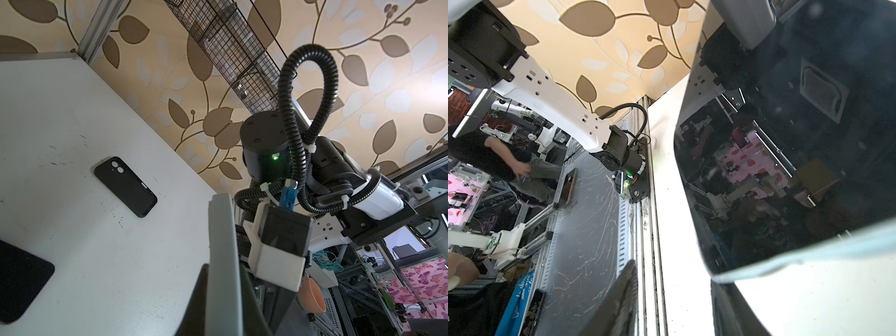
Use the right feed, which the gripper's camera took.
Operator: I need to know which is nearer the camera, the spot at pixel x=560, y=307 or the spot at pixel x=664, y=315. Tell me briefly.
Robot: The spot at pixel x=664, y=315, by the look of it.
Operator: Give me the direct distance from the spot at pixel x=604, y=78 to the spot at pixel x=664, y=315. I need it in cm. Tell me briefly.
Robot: Looks like 67.0 centimeters.
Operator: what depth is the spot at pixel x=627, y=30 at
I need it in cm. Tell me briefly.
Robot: Depth: 56.2 centimeters.
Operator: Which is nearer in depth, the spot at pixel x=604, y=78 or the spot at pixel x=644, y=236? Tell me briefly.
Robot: The spot at pixel x=644, y=236, I think.
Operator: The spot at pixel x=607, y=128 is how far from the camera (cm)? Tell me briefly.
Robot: 43.9 centimeters from the camera.
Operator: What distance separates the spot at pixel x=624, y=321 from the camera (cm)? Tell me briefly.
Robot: About 7.7 centimeters.
